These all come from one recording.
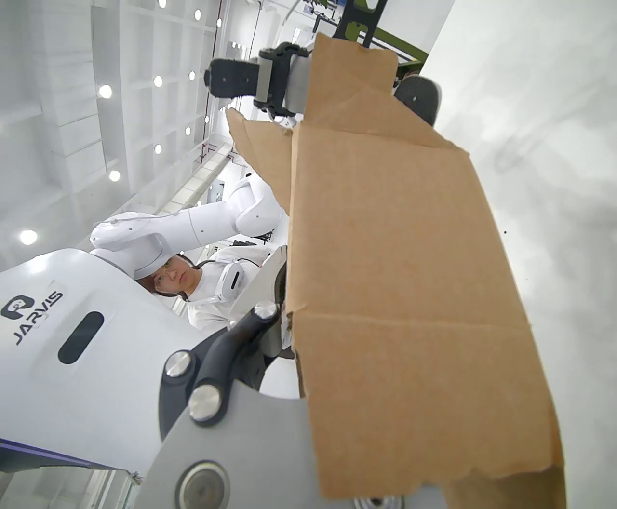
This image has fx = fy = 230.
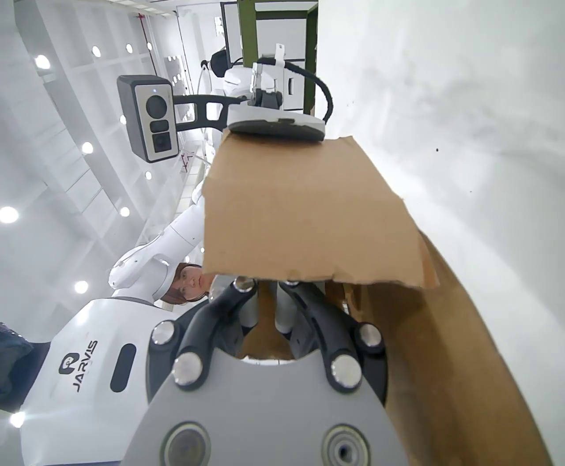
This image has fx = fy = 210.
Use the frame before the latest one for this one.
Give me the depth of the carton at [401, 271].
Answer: Roughly 0.07 metres.
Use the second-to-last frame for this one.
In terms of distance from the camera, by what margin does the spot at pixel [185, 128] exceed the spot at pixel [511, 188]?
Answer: That's about 5.42 metres.
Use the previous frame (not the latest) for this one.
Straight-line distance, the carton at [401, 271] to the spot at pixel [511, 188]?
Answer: They're about 0.28 metres apart.
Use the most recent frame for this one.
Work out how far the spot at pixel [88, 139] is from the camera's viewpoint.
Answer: Approximately 3.86 metres.
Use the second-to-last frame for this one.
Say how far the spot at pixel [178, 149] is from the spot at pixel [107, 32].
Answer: Roughly 2.67 metres.
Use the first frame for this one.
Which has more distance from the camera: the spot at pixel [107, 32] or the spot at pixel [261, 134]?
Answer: The spot at pixel [107, 32] is farther.
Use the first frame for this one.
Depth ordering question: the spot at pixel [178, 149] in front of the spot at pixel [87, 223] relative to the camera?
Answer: No.
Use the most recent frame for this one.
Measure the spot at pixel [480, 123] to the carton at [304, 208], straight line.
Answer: roughly 0.20 metres
